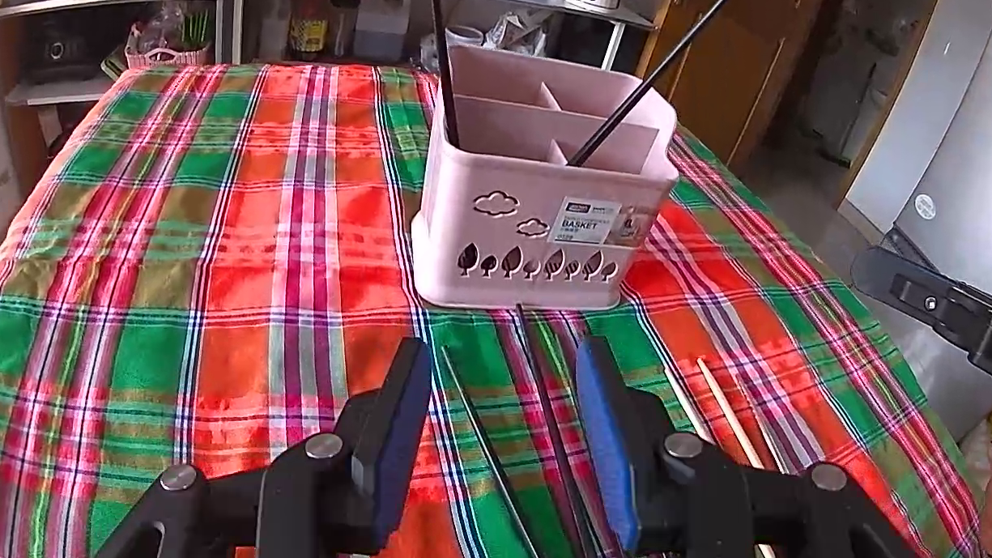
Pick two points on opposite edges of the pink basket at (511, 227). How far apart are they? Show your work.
True size ≈ 16.9 cm
Opposite edges: (523, 303), (572, 64)
Size in pixels = √((572 − 523)² + (303 − 64)²) = 244 px
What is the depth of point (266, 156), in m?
0.39
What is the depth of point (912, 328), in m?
0.81
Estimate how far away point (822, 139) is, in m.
3.35
